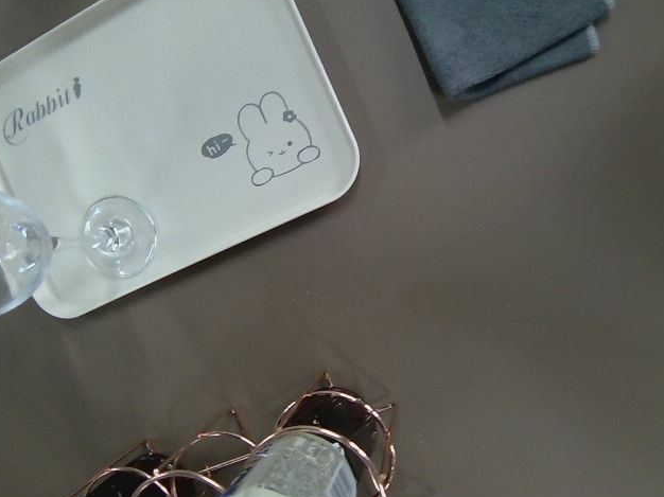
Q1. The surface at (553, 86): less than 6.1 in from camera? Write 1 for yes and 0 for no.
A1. 0

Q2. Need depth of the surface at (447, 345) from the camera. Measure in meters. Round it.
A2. Its depth is about 0.38 m.

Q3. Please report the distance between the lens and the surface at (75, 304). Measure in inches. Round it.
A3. 17 in, roughly.

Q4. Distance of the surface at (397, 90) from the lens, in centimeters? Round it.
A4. Looks like 37 cm.

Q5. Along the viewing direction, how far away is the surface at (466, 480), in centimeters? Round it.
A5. 39 cm, roughly.

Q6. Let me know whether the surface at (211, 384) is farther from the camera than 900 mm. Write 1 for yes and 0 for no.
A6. 0

